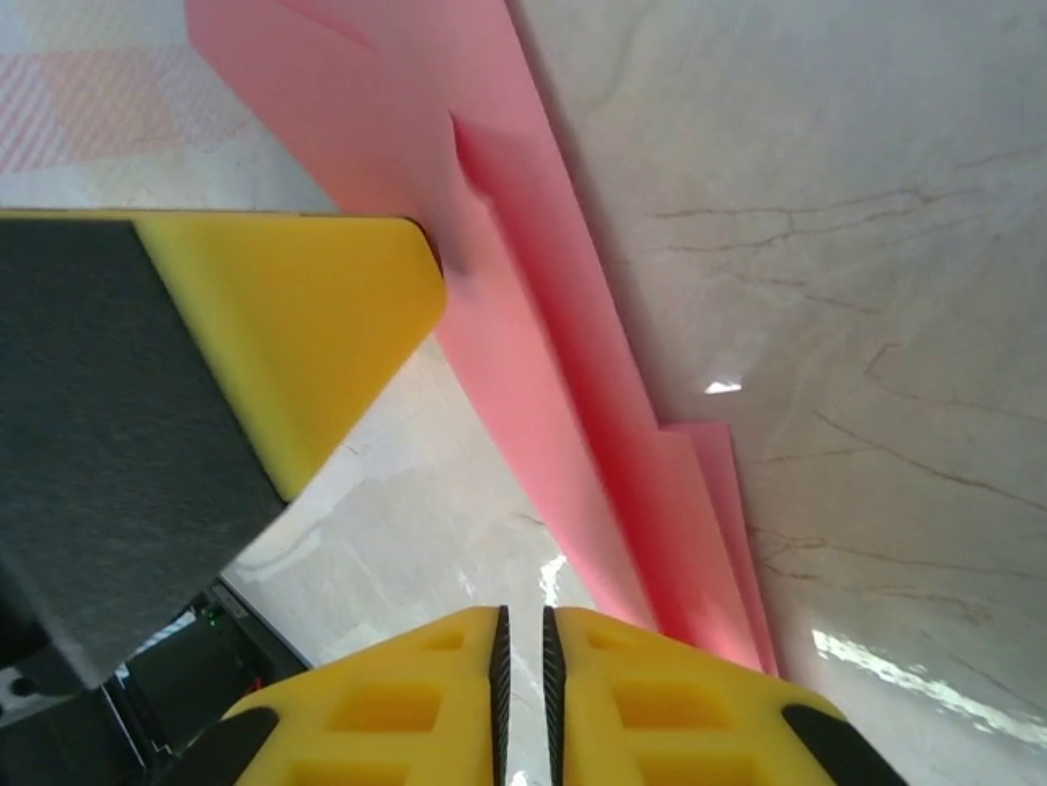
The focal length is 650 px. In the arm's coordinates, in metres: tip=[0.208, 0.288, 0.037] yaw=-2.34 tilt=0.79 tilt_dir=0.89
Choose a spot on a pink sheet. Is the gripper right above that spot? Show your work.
Pink sheet: pixel (404, 102)
Spot straight below the gripper: (633, 549)
Offset right in the image: about -0.053 m
Offset up in the image: about 0.065 m
Image right, in the arm's axes = (cos(yaw), sin(yaw)) = (cos(-2.34), sin(-2.34)) = (-0.696, -0.718)
Image up, in the arm's axes = (-sin(yaw), cos(yaw)) = (0.718, -0.696)
Move = offset right * image right + offset up * image up = -0.053 * (-0.696, -0.718) + 0.065 * (0.718, -0.696) = (0.084, -0.007) m
Target = tip + move = (0.208, 0.288) + (0.084, -0.007) = (0.292, 0.281) m
Length of the move = sqrt(0.084^2 + (-0.007)^2) = 0.084 m
Lined up (within 0.02 m)? 0.084 >= 0.02, so no
